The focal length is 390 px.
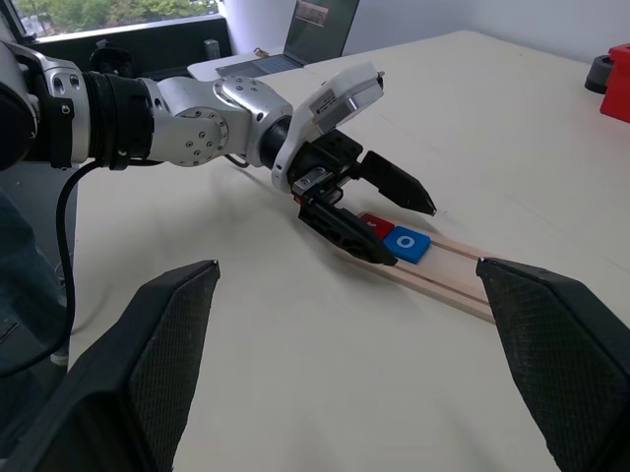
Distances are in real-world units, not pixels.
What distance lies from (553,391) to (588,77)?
2.175 ft

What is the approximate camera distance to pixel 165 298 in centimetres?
7.2

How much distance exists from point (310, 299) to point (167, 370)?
216 millimetres

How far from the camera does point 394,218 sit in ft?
1.129

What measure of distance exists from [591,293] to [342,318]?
0.664 ft

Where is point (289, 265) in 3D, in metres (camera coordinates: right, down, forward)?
(-0.015, 0.023, 0.310)

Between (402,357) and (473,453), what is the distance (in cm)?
6.4

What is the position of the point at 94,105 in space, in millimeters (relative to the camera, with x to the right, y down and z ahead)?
(-145, -89, 260)

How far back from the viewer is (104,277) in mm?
313

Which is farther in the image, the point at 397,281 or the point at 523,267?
the point at 397,281

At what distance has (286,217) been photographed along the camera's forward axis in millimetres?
357

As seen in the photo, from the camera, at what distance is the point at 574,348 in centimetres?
6.6

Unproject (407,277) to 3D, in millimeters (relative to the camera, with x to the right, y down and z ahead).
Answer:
(72, 30, 283)

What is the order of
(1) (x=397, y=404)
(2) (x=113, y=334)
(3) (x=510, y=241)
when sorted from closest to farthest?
(2) (x=113, y=334)
(1) (x=397, y=404)
(3) (x=510, y=241)

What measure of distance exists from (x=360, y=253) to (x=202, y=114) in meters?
0.159

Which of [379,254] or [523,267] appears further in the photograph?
[379,254]

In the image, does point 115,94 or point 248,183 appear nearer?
point 115,94

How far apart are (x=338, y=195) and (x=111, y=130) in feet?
0.553

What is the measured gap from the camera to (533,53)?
26.70 inches

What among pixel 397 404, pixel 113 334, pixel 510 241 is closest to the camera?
pixel 113 334

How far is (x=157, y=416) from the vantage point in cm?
6.5

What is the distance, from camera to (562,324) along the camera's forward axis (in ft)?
0.228

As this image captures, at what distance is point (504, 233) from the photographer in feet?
1.057
